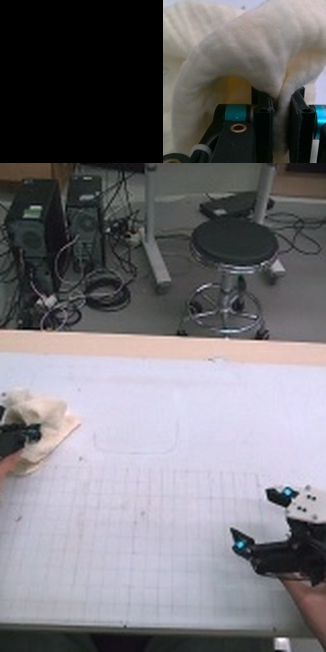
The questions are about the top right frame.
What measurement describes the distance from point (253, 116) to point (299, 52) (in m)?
0.039

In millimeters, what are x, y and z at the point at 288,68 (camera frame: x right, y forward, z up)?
(22, 96, 6)

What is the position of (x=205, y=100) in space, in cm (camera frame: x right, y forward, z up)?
(-1.9, 9.6, -0.9)

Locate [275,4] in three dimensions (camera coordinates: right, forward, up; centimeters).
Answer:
(1.4, 8.7, 3.5)

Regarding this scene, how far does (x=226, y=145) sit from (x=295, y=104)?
0.038 metres

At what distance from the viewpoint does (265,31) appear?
0.083m

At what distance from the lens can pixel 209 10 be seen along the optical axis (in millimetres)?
130

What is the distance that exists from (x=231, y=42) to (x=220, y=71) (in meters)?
0.014

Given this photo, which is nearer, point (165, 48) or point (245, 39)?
point (245, 39)

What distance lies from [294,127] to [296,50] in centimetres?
3.7

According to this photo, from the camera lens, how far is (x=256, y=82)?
0.299 feet

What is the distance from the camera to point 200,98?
0.307ft

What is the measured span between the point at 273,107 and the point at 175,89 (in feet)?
0.151

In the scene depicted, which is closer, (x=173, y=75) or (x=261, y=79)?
(x=261, y=79)

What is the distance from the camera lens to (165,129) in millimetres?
107

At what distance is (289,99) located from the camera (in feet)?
0.305

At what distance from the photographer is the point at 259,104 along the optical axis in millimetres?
84

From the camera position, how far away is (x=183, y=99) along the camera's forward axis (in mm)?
90

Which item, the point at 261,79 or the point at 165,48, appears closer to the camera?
the point at 261,79

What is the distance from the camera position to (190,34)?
12.2 centimetres
